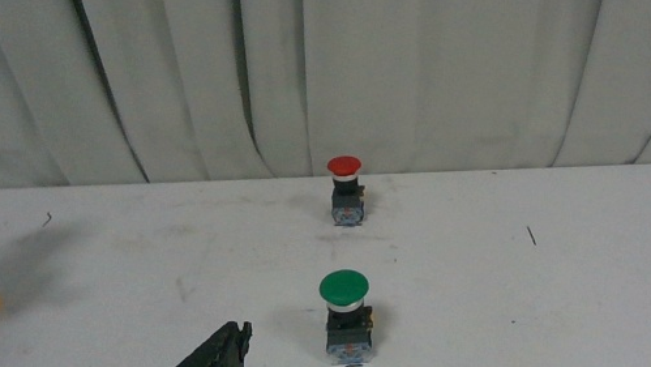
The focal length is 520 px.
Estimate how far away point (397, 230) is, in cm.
59.9
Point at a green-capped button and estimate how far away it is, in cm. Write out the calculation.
Position in the image: (343, 286)
Opposite edges: (329, 302), (358, 273)
Size in pixels = √((358 − 329)² + (302 − 273)²) = 41 px
True size ≈ 3.3 cm
Distance from the camera = focal length × true size ÷ size in pixels = 520 × 3.3 ÷ 41 = 41.9 cm
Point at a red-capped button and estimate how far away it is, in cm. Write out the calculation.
Position in the image: (346, 165)
Opposite edges: (328, 165), (360, 165)
Size in pixels = 360 − 328 = 32 px
True size ≈ 3.6 cm
Distance from the camera = focal length × true size ÷ size in pixels = 520 × 3.6 ÷ 32 = 58.5 cm
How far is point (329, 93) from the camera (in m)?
0.633
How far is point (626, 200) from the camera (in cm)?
64.6
